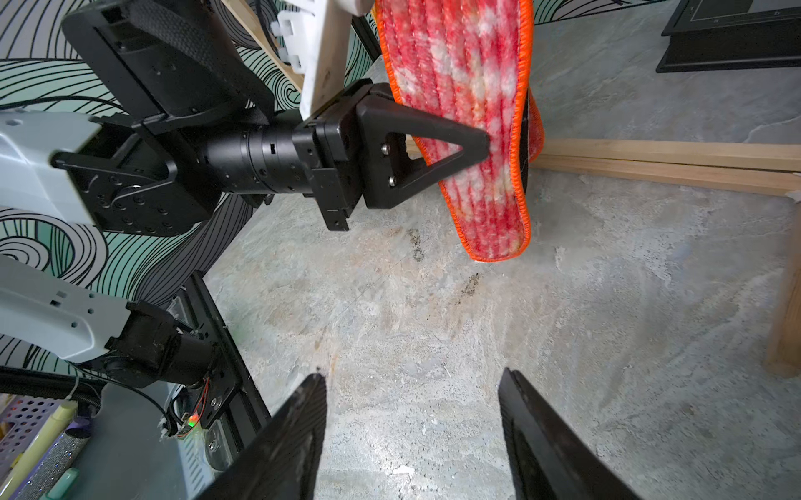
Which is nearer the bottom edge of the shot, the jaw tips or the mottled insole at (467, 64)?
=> the jaw tips
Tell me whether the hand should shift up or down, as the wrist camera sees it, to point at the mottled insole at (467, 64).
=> up
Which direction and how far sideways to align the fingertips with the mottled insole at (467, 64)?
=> 30 millimeters to the right
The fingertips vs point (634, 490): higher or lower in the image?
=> higher
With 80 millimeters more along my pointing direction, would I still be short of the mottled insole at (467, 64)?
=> yes
